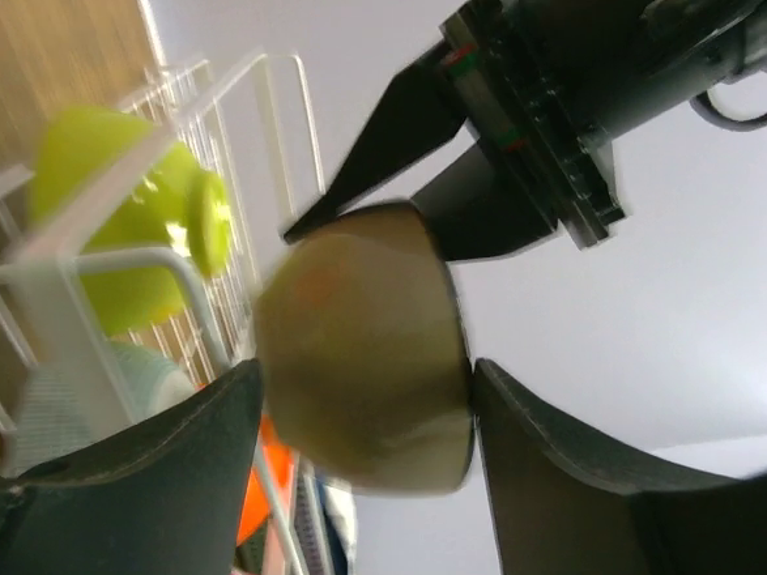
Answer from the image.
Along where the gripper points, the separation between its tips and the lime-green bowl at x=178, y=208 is 9.5 cm.
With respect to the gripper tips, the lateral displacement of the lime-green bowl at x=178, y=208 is 8.4 cm to the left.
